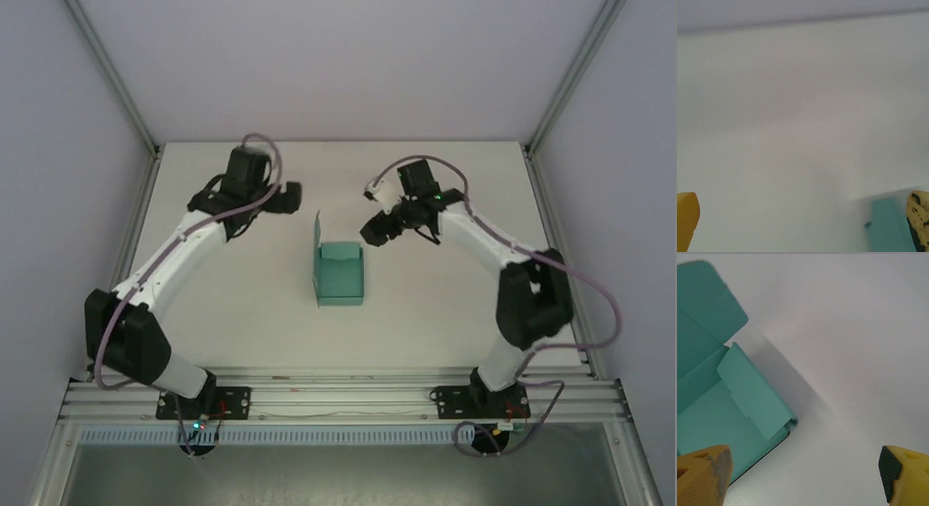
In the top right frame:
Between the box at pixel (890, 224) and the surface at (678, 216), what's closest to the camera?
Pretty sure it's the surface at (678, 216).

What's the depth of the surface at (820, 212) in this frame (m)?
Somewhere near 0.300 m.

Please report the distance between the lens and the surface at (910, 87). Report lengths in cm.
About 39.3 cm.

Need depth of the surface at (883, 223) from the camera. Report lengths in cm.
That's 29.9 cm.

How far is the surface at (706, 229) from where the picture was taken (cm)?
Roughly 28.3 cm.

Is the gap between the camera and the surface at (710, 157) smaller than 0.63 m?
Yep

